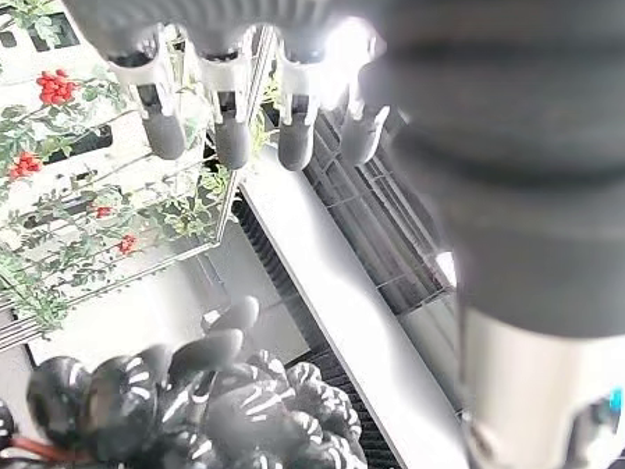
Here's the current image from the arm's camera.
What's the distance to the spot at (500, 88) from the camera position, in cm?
6.6 cm
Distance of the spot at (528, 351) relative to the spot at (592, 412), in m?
0.022 m
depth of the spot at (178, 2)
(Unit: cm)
8.1 cm
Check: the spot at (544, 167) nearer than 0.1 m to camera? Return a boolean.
true
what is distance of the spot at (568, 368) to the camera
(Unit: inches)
3.2 in
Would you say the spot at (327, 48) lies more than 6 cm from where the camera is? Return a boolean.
true
